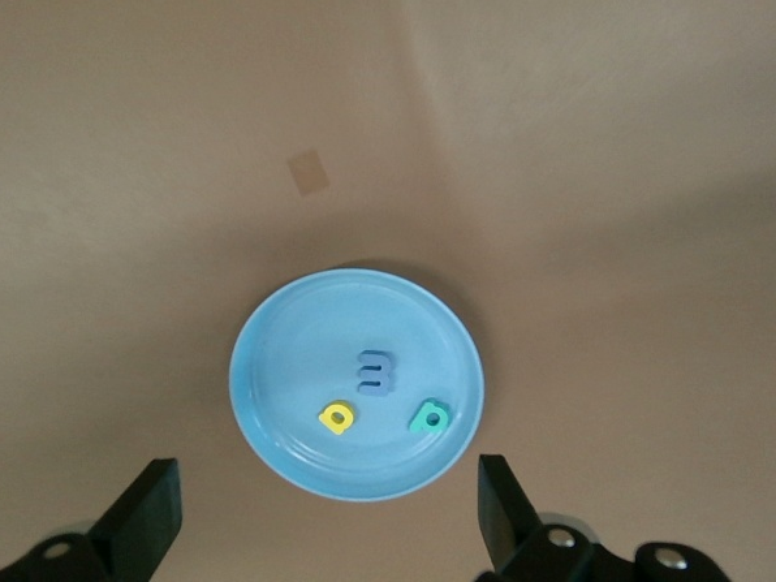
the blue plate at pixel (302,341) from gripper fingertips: 10 inches
